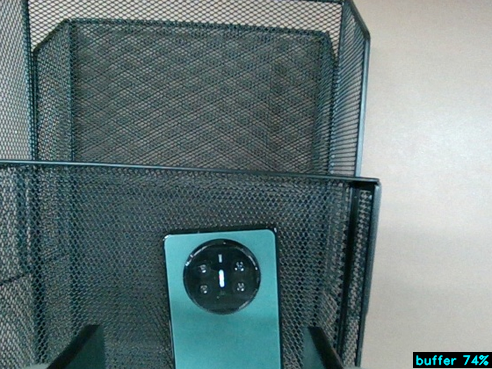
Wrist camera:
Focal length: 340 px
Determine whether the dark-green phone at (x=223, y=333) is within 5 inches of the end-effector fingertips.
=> Yes
